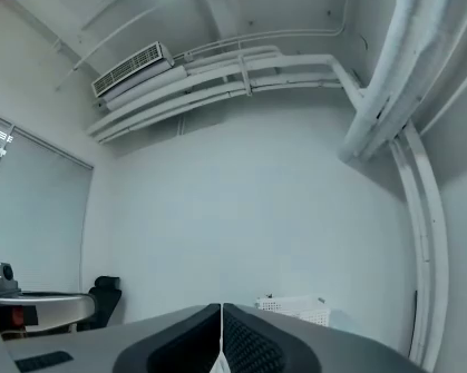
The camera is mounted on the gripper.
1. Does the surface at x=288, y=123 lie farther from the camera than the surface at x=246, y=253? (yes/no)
yes
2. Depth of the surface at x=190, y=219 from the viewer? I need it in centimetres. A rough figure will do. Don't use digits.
one hundred fifty-one centimetres
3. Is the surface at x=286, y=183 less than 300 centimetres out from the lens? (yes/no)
yes
